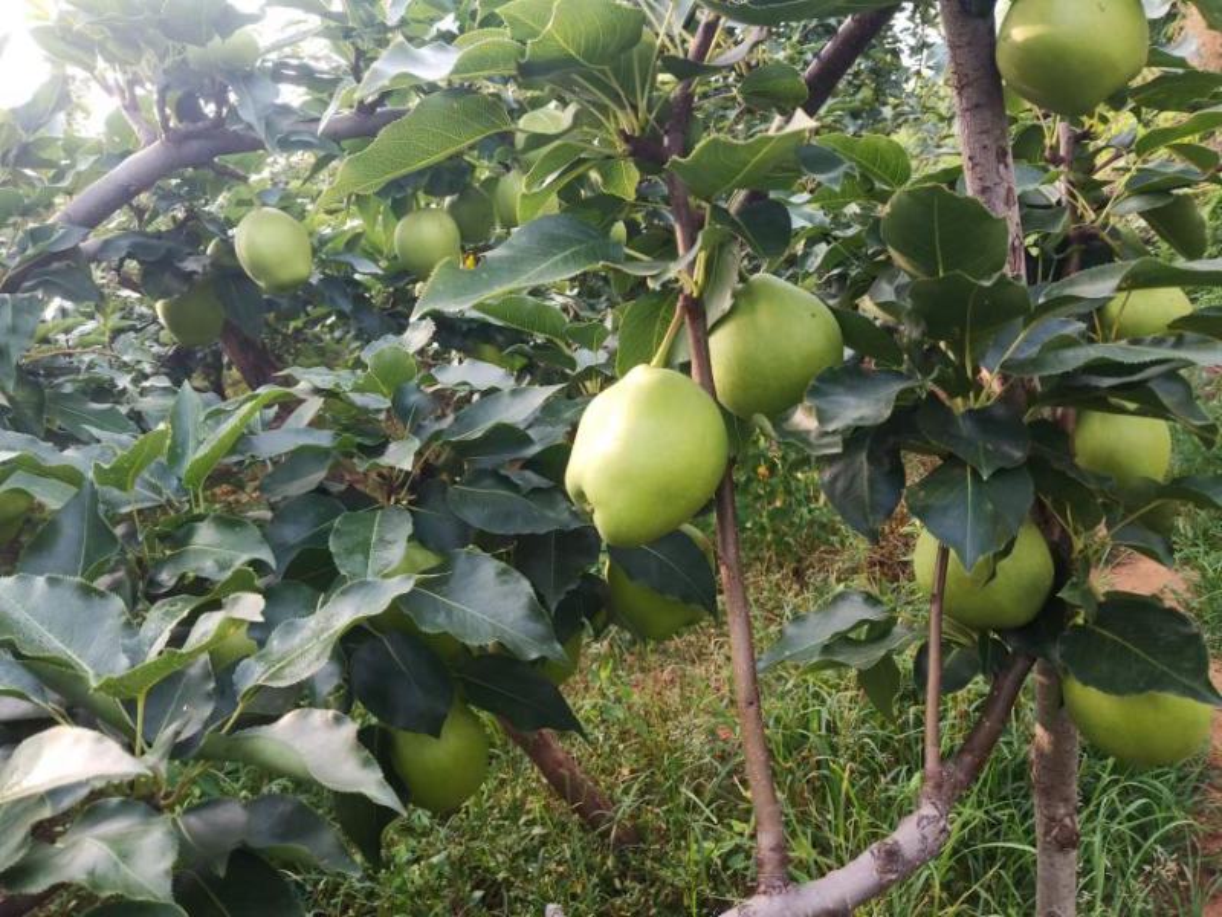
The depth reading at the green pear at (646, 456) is 71.3 cm.
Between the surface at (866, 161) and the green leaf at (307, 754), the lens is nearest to the green leaf at (307, 754).
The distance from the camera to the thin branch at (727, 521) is 75.4 cm.
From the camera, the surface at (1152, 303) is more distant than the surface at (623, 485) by 17.2 cm.
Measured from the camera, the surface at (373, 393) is 101.3 cm away.
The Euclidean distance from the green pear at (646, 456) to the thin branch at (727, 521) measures 7.0 cm.
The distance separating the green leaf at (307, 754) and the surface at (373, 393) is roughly 39.6 cm.
